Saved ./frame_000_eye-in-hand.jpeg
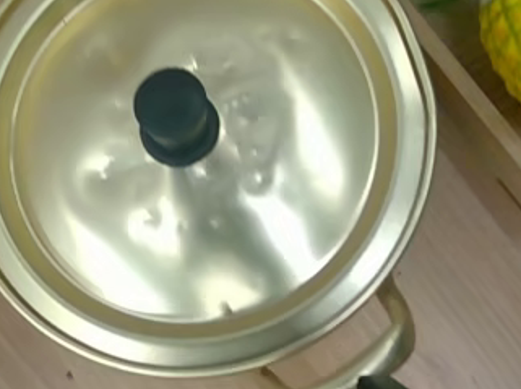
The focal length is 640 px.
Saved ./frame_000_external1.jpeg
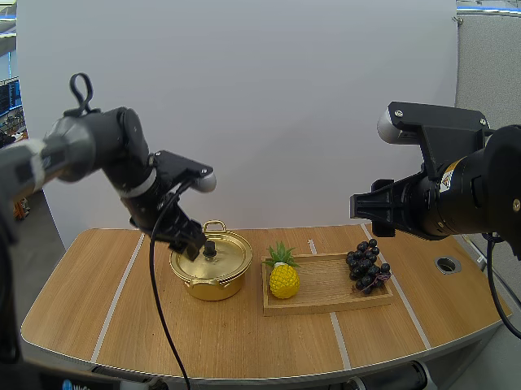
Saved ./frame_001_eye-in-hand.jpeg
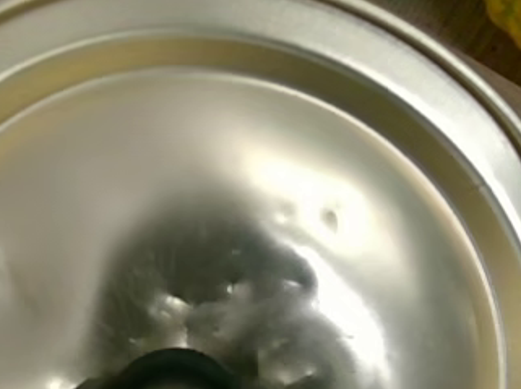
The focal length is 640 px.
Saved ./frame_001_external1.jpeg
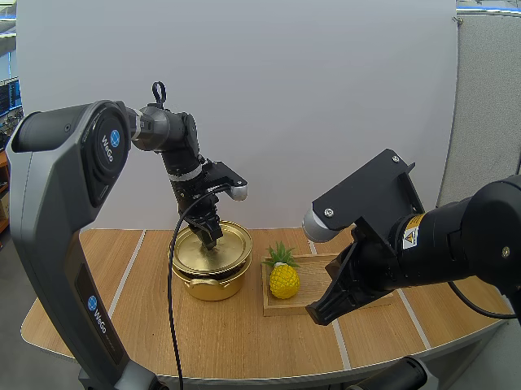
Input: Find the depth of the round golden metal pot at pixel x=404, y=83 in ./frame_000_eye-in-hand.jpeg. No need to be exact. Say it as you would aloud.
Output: Twenty-two centimetres.
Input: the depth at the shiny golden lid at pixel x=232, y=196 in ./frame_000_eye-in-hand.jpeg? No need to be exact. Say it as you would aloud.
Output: Twenty-one centimetres.
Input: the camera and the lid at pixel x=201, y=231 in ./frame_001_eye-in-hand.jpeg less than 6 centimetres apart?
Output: No.
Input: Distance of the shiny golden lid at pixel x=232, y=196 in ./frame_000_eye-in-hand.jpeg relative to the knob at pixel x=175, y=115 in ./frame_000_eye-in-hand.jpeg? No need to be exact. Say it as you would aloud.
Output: Four centimetres.
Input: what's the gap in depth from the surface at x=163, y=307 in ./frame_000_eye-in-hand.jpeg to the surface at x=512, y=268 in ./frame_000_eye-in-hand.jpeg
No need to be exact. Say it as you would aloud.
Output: Six centimetres.
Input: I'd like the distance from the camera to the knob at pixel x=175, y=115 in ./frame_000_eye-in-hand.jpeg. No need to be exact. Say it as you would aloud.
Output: Twenty centimetres.
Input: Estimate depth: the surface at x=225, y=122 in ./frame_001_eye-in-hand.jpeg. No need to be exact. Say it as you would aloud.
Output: Thirteen centimetres.
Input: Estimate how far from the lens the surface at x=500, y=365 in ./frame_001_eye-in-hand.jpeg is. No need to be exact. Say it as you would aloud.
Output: Thirteen centimetres.
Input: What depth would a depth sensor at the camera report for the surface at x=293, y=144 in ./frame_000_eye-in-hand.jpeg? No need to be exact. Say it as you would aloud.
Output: Twenty-two centimetres.
